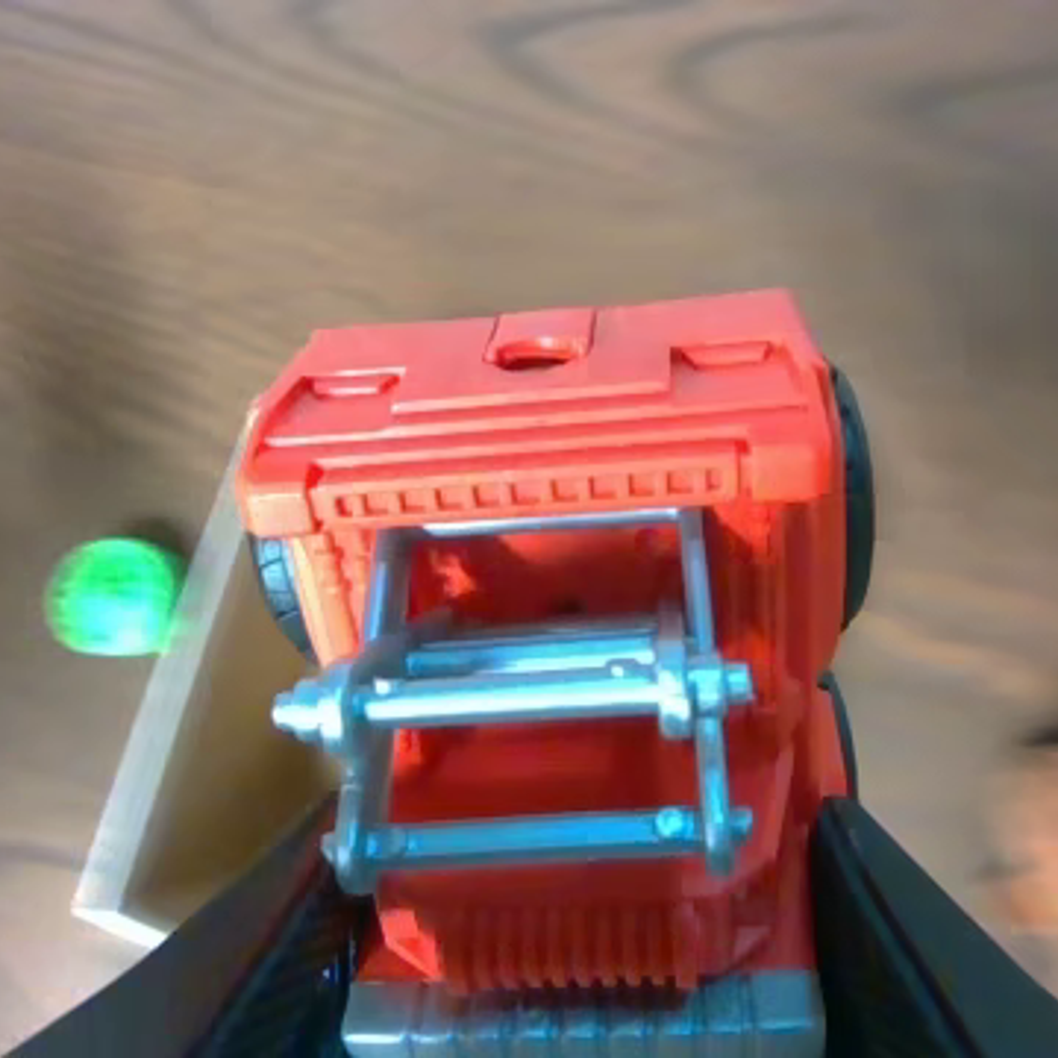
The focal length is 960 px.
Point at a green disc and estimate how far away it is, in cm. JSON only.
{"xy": [113, 577], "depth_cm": 42.0}
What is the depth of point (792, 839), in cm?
8.2
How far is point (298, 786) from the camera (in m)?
0.387
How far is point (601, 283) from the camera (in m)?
0.433
